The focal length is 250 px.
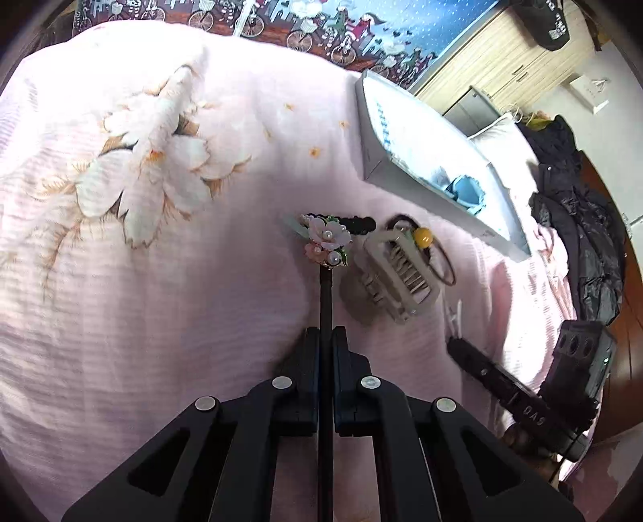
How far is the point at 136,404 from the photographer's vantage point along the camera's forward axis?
0.081 m

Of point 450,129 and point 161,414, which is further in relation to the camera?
point 450,129

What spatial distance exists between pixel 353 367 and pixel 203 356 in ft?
0.250

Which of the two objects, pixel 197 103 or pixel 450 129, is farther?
pixel 450 129

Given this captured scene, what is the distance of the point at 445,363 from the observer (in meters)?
0.182

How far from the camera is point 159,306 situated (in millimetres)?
106

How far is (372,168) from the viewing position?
226 millimetres

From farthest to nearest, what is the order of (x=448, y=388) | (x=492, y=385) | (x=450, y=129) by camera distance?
(x=450, y=129) > (x=448, y=388) > (x=492, y=385)

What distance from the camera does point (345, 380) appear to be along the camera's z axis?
7.6cm

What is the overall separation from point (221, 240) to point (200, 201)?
0.101 feet

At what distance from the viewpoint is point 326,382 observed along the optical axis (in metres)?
0.095

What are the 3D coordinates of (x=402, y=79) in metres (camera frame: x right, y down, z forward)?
(0.361, -0.862, 0.821)

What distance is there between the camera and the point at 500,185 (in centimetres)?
40.6

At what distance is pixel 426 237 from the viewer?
0.206m

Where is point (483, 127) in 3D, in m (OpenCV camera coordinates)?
(0.756, -0.672, 0.831)

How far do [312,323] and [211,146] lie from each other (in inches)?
5.81

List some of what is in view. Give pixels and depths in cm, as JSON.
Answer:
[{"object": "pink floral bedspread", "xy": [161, 281], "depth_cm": 11.1}]

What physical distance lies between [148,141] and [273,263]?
13.0 centimetres
